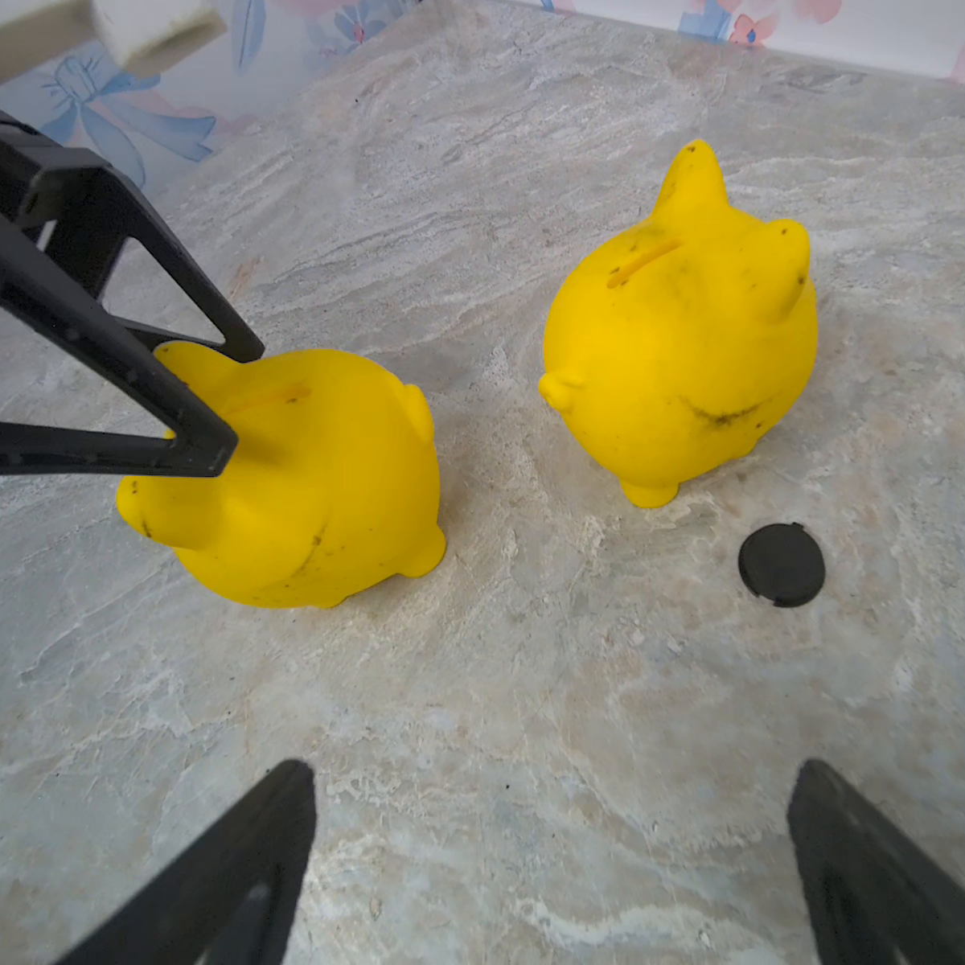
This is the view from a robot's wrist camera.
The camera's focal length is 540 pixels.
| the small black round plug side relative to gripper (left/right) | right |
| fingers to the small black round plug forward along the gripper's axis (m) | 0.136 |
